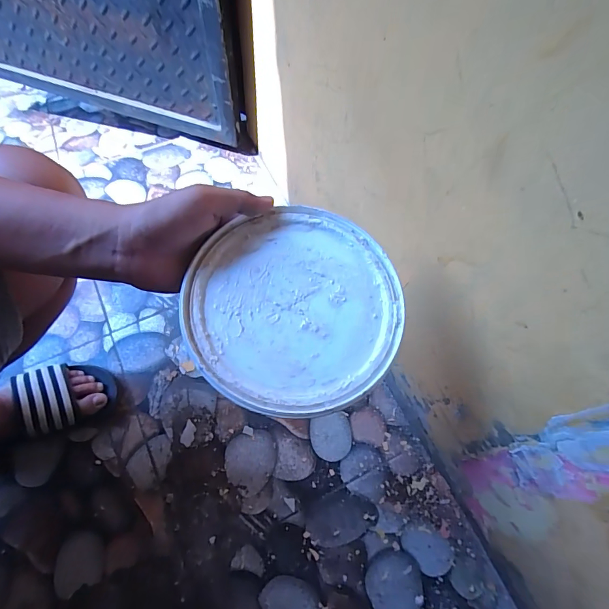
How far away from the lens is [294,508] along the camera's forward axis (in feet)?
1.875

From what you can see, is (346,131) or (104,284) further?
(104,284)

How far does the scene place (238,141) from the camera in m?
0.872

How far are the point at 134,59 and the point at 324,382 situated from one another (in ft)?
2.714

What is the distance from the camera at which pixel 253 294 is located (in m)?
0.319

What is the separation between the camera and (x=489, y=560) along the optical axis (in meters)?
0.558

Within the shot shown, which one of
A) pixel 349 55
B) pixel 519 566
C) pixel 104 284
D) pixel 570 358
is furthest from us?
pixel 104 284

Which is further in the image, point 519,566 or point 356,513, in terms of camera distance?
point 356,513

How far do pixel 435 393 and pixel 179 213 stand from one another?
0.393 m

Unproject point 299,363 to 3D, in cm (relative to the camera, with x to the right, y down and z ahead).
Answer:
(-0.4, 4.7, 30.2)

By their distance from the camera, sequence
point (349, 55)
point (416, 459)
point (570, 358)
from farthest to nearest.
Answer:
point (416, 459) > point (349, 55) > point (570, 358)

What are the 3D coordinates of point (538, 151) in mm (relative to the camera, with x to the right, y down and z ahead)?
(153, -100, 259)

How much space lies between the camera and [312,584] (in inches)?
20.87

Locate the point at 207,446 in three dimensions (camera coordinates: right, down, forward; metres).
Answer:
(-0.155, 0.225, 0.603)

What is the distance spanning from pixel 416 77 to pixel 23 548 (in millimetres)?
763

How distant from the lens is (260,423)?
2.039 ft

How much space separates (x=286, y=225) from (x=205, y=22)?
555 mm

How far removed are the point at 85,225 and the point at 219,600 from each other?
1.712ft

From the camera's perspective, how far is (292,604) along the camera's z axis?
20.43 inches

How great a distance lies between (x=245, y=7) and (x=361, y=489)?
852 mm

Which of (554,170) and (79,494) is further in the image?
(79,494)

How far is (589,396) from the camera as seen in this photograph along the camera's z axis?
0.947 feet

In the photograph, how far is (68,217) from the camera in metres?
0.283
